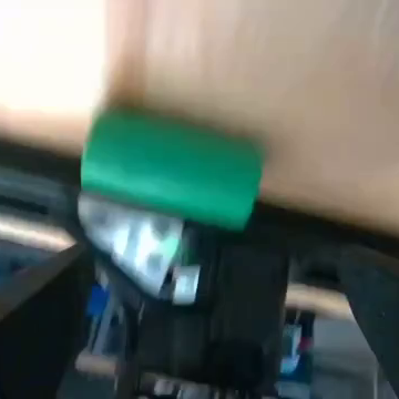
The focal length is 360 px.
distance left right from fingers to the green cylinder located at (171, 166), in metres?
left: 0.014 metres
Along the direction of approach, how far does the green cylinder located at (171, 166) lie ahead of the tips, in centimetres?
2.5 centimetres
